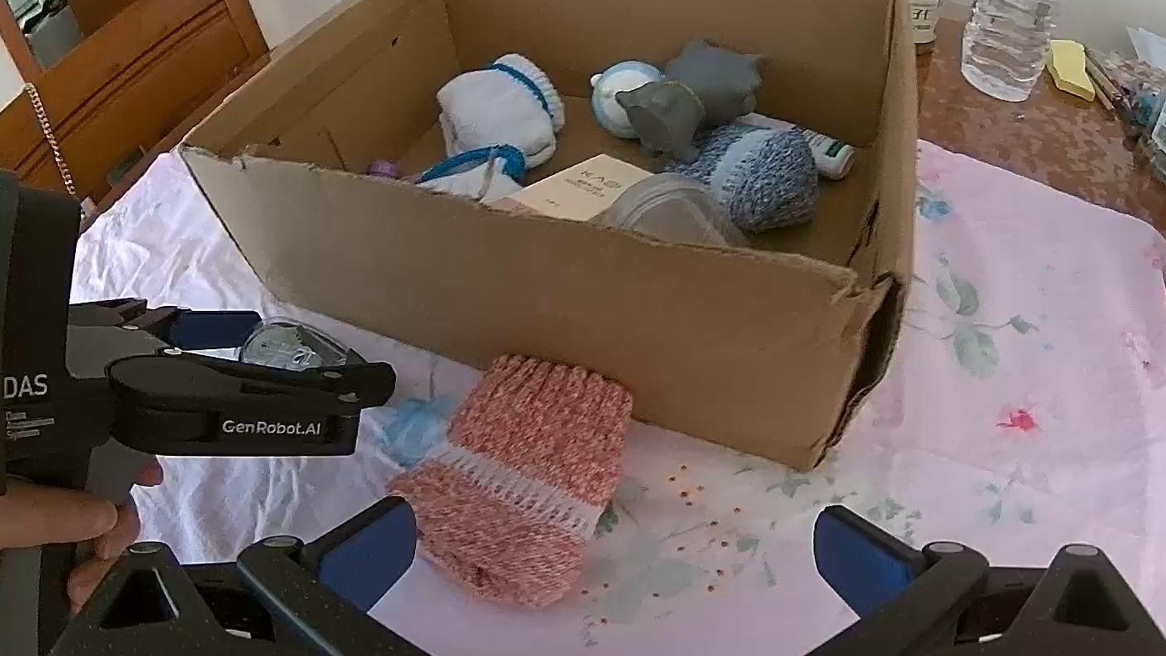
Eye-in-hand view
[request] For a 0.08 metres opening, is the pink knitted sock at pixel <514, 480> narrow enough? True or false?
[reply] True.
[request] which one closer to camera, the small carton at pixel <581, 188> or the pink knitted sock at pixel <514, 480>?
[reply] The pink knitted sock.
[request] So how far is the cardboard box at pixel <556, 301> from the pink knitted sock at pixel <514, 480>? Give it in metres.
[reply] Approx. 0.057 metres.
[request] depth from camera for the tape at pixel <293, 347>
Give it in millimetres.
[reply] Approx. 262 millimetres.
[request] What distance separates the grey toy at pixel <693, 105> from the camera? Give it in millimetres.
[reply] Approx. 284 millimetres.
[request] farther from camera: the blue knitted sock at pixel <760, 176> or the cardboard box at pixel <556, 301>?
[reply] The blue knitted sock.
